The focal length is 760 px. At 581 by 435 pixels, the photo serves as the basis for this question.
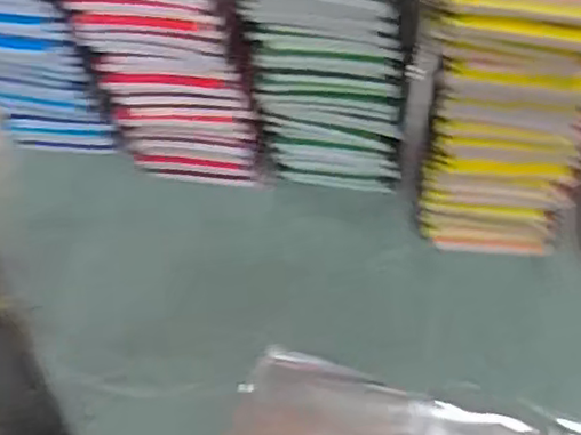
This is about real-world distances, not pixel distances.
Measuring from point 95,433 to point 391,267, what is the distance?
227 mm

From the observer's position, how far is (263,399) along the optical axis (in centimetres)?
49.5

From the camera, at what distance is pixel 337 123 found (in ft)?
1.777

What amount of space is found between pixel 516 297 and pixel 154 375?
25.9 centimetres

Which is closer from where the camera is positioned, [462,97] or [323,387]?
[462,97]

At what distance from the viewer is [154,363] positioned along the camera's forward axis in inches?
21.53

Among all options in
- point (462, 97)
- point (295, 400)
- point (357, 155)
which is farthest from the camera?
point (357, 155)

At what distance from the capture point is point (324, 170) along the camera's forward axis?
585 mm

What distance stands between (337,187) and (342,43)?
6.25 inches

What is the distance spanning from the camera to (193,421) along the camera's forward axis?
525mm

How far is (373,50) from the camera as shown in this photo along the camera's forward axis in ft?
1.508

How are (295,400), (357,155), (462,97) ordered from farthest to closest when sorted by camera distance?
(357,155) → (295,400) → (462,97)

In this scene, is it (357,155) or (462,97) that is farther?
(357,155)

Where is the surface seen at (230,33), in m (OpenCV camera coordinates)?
(-0.038, -0.117, 0.477)

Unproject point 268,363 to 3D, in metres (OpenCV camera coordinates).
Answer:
(-0.013, 0.093, 0.503)

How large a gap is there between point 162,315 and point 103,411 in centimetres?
7.9

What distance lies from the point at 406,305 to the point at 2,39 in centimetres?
34.7

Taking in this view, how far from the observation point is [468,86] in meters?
0.424

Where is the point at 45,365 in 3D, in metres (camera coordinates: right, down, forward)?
(-0.162, 0.097, 0.534)

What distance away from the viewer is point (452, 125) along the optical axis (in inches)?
17.94

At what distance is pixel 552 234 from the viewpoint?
1.745ft

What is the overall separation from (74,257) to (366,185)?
8.92 inches
